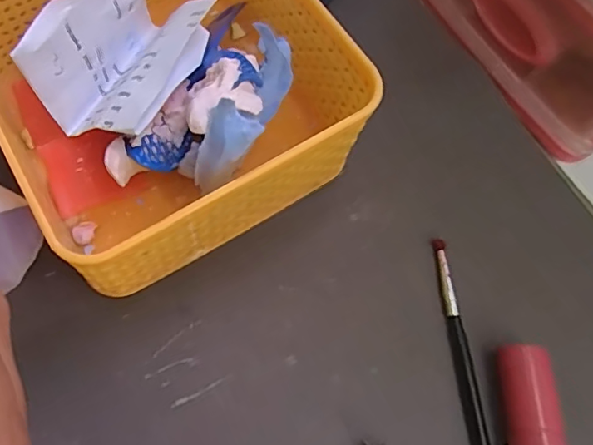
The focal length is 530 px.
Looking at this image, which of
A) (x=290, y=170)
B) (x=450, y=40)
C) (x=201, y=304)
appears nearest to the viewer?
(x=290, y=170)

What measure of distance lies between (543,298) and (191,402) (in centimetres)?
15.0

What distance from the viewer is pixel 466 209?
0.25 m

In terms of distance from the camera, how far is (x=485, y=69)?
28.2 centimetres

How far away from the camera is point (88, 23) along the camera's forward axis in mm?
199

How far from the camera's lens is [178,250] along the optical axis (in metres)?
0.20

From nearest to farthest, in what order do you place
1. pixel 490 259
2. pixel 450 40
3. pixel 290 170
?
pixel 290 170, pixel 490 259, pixel 450 40

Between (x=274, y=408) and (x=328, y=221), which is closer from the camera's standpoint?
(x=274, y=408)

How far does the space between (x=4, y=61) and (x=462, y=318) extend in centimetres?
23.1

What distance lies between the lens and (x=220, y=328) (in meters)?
0.22

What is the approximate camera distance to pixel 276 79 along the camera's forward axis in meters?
0.21

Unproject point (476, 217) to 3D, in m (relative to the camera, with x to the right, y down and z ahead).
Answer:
(0.078, -0.003, 0.253)

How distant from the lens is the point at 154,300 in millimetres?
216

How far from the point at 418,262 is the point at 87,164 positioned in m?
0.15

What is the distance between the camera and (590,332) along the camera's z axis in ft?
0.79

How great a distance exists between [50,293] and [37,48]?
100 millimetres

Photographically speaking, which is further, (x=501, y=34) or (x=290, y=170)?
(x=501, y=34)

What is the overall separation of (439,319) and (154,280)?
0.12 meters

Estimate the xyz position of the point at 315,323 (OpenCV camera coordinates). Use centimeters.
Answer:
(0.6, 4.1, 22.5)

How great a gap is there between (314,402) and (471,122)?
0.15 m

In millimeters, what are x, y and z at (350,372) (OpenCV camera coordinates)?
(19, 59, 221)

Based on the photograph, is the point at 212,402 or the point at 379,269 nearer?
the point at 212,402

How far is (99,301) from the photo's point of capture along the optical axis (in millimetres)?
213
